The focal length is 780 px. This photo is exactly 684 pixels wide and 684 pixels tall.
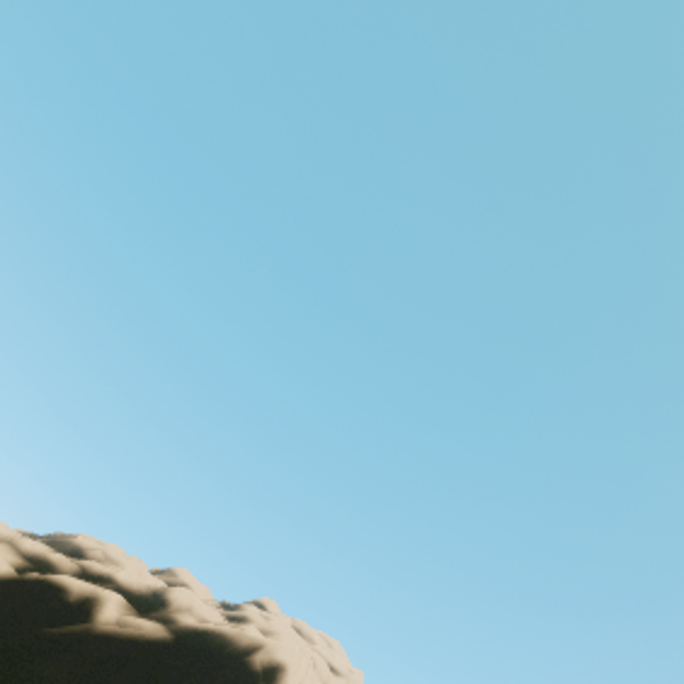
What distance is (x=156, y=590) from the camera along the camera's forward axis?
1284 inches

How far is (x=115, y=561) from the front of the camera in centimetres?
3410

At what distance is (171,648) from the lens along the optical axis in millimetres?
29724

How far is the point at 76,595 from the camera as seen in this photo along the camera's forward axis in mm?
29719

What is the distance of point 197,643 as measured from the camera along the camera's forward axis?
3056 cm

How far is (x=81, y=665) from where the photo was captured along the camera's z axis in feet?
91.6

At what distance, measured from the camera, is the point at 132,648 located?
29.1 metres

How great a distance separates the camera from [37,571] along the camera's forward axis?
3109 cm

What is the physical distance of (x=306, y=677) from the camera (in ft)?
108
